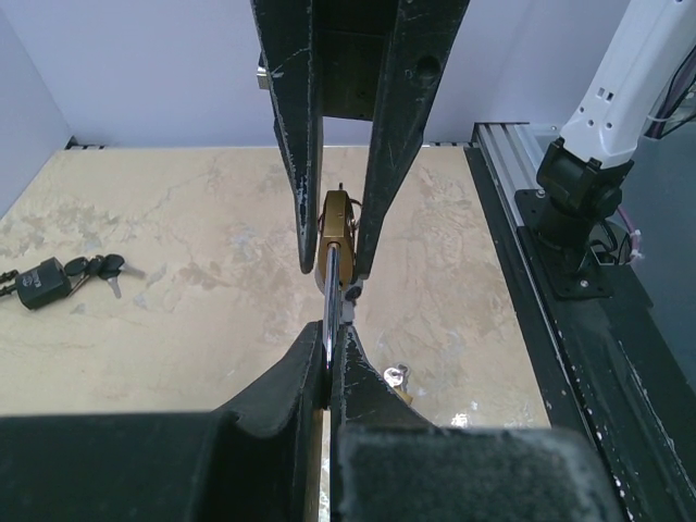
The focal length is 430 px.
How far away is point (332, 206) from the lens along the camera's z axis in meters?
0.159

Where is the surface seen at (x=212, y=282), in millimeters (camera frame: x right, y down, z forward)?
(-178, 22, 531)

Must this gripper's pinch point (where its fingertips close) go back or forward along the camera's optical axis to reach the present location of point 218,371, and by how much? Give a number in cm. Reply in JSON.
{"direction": "forward", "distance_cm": 30.2}

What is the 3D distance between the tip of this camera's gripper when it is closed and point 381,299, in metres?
0.367

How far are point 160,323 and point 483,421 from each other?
1.213 ft

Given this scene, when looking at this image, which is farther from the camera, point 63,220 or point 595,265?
point 63,220

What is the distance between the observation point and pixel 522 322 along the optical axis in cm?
49.3

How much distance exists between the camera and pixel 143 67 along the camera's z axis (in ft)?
2.243

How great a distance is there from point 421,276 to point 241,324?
22.6cm

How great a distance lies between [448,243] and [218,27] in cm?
47.6

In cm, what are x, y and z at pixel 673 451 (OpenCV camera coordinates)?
(29.6, 17.4, 38.9)

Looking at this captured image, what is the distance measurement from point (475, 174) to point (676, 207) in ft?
0.947

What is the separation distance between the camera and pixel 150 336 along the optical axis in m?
0.478

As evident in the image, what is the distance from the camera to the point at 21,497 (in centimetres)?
3.0

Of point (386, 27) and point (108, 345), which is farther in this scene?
point (108, 345)

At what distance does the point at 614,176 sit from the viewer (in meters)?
0.450

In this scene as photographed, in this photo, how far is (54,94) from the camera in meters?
0.715

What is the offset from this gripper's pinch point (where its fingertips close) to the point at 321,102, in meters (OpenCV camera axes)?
(-0.005, -0.086, 0.013)

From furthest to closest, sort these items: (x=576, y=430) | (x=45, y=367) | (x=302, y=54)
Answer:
1. (x=45, y=367)
2. (x=576, y=430)
3. (x=302, y=54)

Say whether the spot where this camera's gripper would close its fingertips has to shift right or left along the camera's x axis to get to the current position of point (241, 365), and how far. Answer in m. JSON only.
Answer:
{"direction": "left", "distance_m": 0.113}

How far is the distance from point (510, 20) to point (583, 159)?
1.058 feet

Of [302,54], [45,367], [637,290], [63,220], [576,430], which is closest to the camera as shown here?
[302,54]

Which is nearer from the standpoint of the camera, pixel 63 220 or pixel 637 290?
pixel 637 290

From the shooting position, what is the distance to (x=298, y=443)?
0.076 metres

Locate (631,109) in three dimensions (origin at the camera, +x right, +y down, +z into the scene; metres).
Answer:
(0.264, -0.148, 0.401)

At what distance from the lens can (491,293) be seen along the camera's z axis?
52.0cm

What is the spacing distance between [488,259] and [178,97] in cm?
57.6
